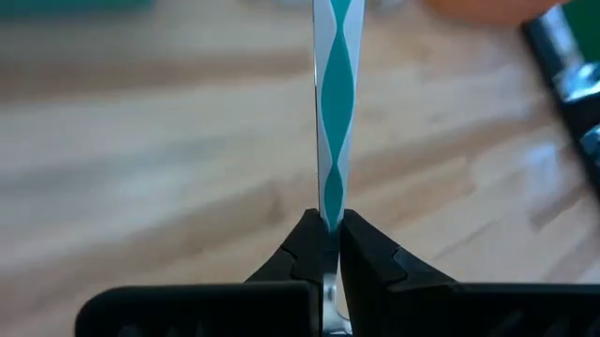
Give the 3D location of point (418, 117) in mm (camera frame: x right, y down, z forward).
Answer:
(139, -66, 363)

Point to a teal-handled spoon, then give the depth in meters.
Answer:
[335, 112], 0.084 meters

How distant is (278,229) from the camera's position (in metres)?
0.251

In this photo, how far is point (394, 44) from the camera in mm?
377

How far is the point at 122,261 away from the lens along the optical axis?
0.197 metres

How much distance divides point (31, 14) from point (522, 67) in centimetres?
64.5

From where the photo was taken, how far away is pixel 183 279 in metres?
0.210

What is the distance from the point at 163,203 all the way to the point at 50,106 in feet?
0.317

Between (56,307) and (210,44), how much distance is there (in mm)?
219

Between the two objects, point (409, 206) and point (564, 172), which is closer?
point (409, 206)

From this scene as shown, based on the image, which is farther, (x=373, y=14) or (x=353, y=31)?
(x=373, y=14)

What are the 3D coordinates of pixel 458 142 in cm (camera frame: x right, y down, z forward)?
(19.9, -3.8, 38.6)

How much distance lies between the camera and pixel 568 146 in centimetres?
51.9

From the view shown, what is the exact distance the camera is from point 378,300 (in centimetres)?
6.1

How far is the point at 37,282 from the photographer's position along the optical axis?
17.6cm

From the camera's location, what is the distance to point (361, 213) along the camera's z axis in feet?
0.958

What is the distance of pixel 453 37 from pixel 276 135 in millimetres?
341

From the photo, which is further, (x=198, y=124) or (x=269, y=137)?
(x=269, y=137)
